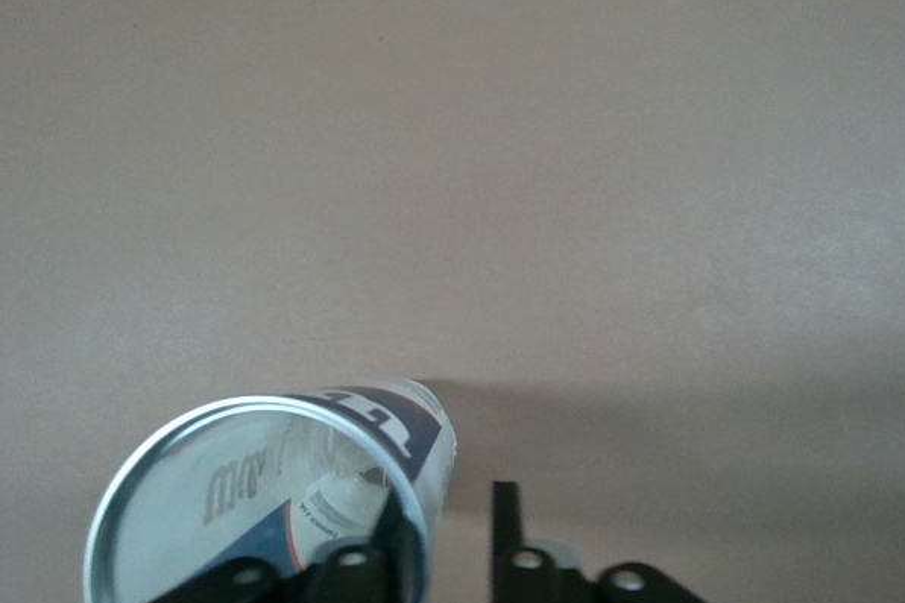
Q1. Where in the image can you see the can? Write "absent" for anything that's not in the picture.
A1. (381, 421)

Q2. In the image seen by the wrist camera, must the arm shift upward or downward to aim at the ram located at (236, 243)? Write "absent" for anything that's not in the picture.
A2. absent

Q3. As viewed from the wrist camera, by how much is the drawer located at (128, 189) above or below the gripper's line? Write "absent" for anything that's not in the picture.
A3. absent

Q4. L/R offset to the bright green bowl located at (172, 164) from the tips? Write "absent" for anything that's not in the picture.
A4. absent

